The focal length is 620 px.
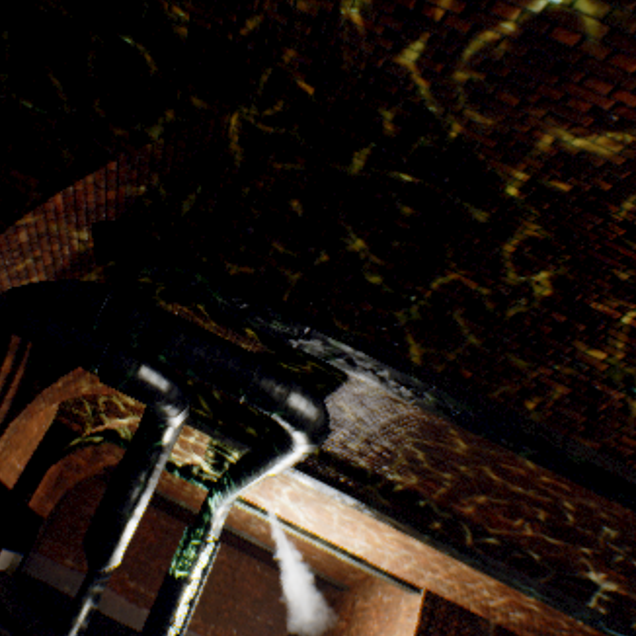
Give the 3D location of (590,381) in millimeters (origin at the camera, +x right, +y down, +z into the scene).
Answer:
(2201, 486, 5724)

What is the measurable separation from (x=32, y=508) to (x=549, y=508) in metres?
13.4

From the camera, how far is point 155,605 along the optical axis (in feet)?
44.1

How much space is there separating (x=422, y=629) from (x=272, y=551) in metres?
5.79

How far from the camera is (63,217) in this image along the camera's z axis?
5.39 meters

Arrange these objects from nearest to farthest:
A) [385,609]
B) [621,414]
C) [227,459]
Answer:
[621,414]
[227,459]
[385,609]

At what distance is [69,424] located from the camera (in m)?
13.8

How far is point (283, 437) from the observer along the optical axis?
28.3 ft

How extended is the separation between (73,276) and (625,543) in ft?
25.7

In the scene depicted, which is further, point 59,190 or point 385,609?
point 385,609

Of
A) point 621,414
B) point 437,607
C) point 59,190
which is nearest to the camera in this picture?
point 59,190

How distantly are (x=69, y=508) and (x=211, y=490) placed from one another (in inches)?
433

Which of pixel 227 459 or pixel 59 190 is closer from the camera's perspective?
pixel 59 190

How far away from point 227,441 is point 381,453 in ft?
8.71

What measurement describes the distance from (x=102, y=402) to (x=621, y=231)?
37.8 ft

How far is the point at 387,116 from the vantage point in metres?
4.06

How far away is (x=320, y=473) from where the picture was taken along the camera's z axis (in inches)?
419

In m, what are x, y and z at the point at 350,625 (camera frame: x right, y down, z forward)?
(0.67, 8.36, 18.64)

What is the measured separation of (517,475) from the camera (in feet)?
27.9

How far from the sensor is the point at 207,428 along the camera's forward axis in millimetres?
10432

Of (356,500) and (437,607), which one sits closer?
(356,500)

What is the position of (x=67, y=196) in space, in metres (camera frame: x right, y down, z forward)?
(-2.20, -1.06, 5.10)

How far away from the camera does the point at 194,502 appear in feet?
62.7
